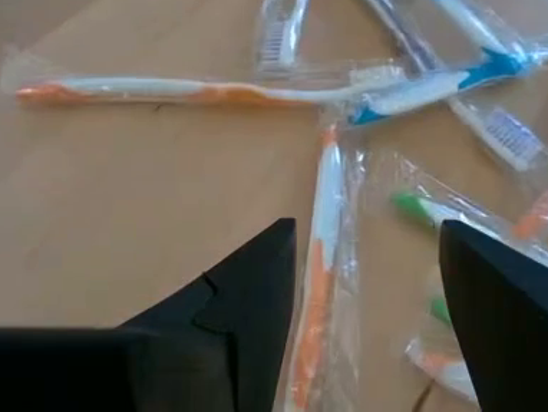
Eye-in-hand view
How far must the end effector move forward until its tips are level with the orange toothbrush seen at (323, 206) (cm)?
8.2 centimetres.
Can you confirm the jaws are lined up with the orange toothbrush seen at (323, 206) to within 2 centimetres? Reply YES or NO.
NO.
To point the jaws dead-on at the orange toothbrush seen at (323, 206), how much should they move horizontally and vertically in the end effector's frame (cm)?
1.1 centimetres left and 3.1 centimetres down.
